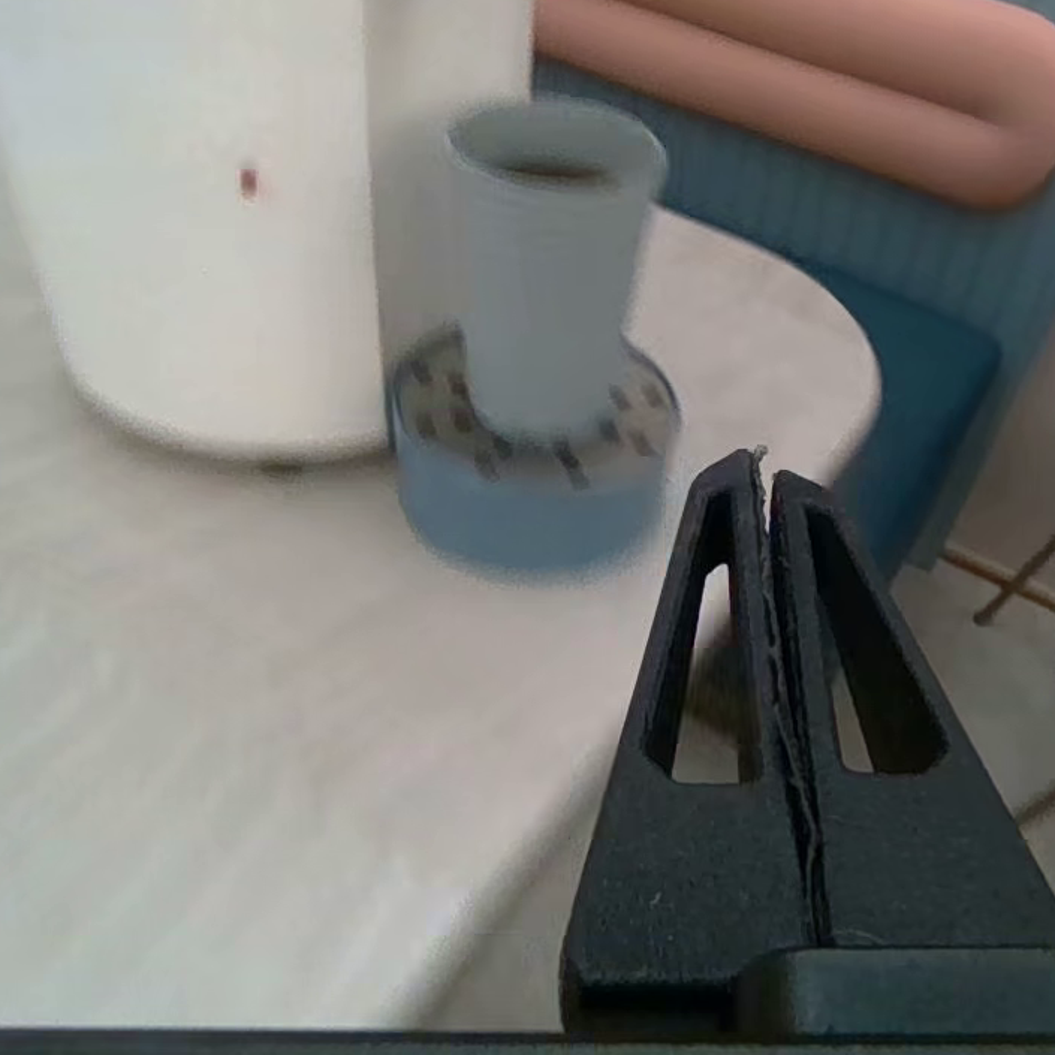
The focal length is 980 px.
Quick question, how long is the grey-green cup seen at 555,159?
127 mm
What gripper opening do I need for the grey-green cup seen at 555,159?
63 mm
